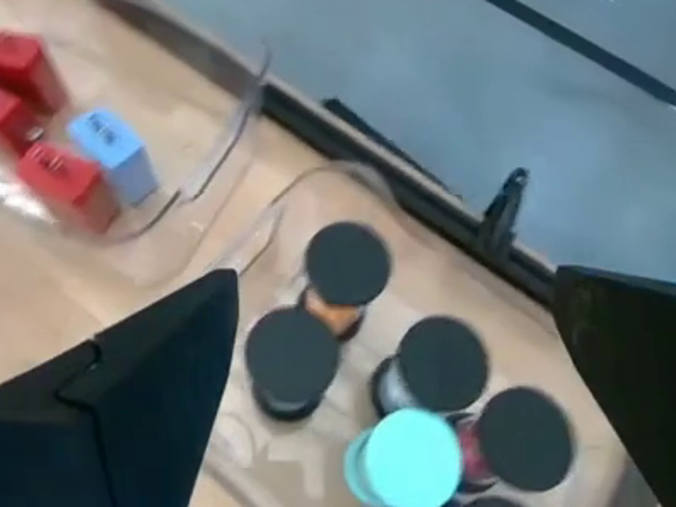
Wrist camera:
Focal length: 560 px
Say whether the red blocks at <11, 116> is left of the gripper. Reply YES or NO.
YES
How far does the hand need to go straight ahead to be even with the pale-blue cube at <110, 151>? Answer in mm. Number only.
244
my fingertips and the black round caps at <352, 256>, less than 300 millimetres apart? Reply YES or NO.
YES
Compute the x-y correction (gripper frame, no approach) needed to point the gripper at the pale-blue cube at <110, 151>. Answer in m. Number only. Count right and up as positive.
-0.164, -0.039
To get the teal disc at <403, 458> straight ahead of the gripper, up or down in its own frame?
down
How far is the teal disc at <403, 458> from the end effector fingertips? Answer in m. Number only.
0.175
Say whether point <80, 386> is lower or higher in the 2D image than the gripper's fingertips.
lower
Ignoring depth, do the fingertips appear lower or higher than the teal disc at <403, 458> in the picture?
higher
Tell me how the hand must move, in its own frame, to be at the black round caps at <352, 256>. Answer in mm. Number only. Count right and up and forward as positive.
-10, -75, 167
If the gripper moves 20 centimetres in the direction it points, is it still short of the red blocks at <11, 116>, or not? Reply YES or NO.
YES
